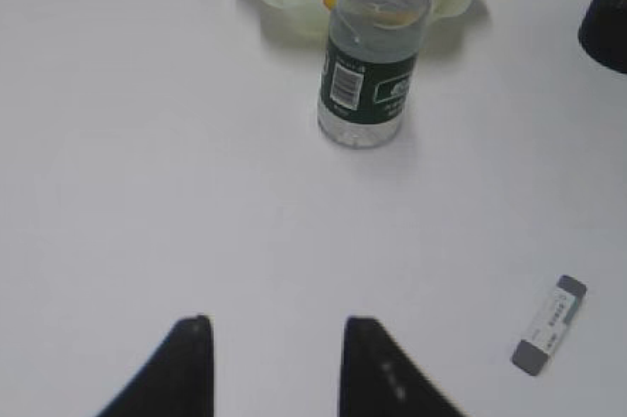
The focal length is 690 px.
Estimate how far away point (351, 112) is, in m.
0.449
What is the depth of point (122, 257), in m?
0.411
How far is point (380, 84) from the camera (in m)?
0.428
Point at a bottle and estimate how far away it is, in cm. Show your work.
Location: (378, 16)
Edges: (332, 9), (427, 14)
Apparent size = √((427 - 332)² + (14 - 9)²) = 95 px
True size ≈ 5.5 cm
Depth = focal length × true size / apparent size = 690 × 5.5 / 95 = 39.9 cm
